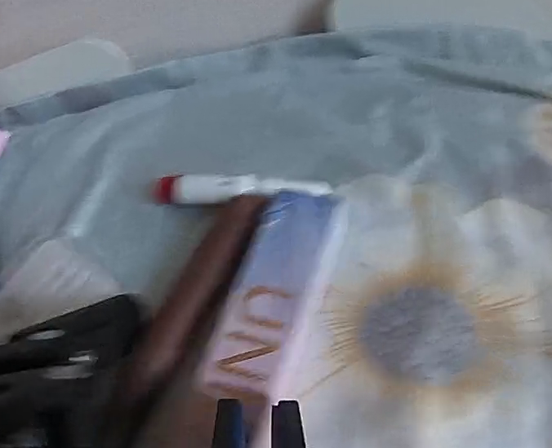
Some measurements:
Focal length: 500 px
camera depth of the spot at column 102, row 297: 13 cm
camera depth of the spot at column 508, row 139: 15 cm
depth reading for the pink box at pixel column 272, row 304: 12 cm
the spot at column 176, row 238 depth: 15 cm
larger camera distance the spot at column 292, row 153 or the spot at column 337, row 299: The spot at column 292, row 153
